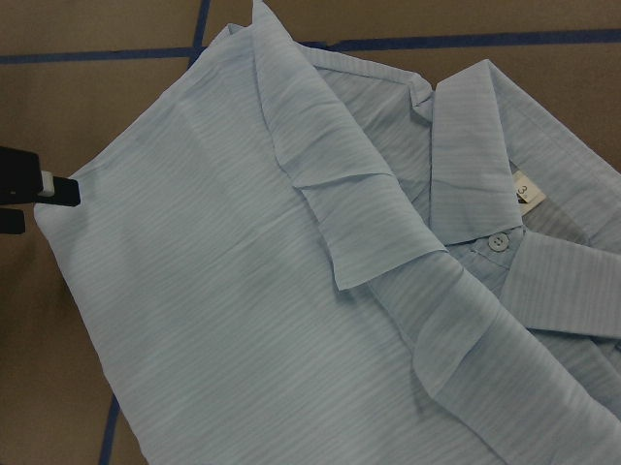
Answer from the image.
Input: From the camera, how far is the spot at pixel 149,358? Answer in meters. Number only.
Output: 0.350
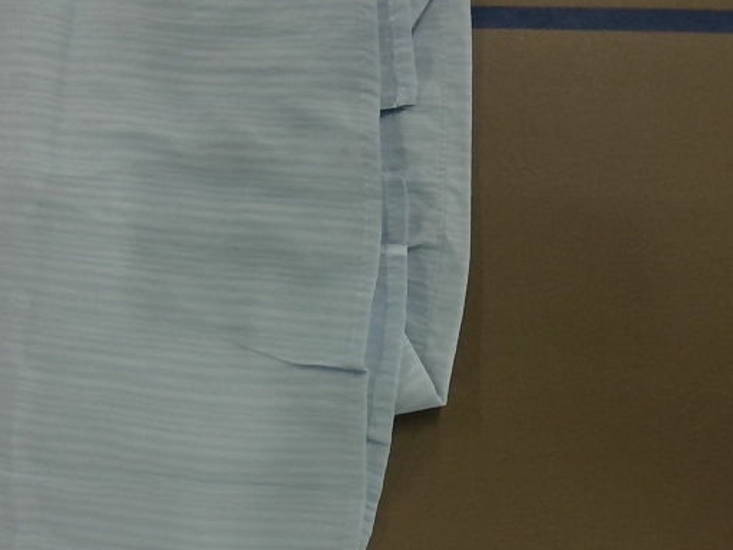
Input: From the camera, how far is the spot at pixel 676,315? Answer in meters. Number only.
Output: 0.269
